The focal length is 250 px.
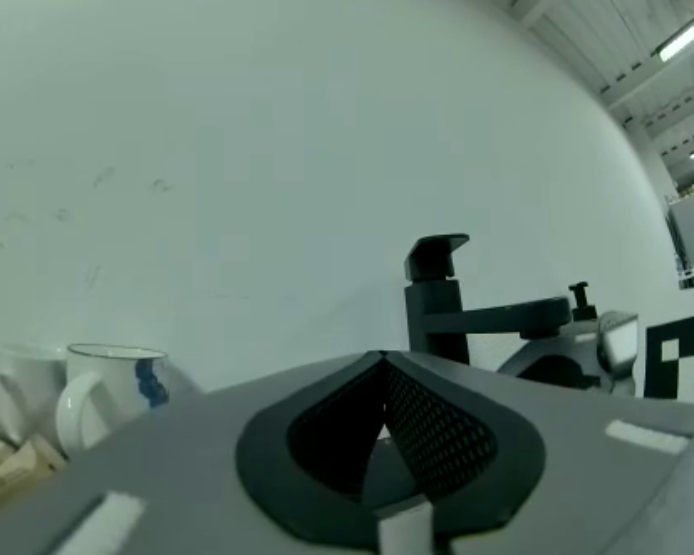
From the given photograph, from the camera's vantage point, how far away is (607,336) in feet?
0.32

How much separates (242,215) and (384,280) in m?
0.17

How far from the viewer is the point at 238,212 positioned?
0.25 meters

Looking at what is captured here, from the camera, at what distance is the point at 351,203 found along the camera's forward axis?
0.960 ft

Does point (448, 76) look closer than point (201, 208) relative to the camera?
No

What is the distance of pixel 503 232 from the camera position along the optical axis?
1.245ft

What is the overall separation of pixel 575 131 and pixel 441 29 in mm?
791

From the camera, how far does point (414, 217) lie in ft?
1.05

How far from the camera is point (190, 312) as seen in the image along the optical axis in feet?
0.71

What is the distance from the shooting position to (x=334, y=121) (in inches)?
12.20

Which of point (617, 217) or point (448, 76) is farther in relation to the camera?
point (617, 217)

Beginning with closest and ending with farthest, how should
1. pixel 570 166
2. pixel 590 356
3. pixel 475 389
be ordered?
1. pixel 475 389
2. pixel 590 356
3. pixel 570 166

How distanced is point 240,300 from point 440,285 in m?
0.18

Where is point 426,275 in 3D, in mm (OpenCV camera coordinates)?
(71, 0, 219)

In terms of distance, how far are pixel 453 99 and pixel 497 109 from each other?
0.18 meters

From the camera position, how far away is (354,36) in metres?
0.37

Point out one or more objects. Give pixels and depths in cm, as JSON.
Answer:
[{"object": "faucet", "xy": [438, 299], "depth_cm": 21.5}]

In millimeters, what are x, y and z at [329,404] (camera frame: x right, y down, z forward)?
(-6, 41, 81)
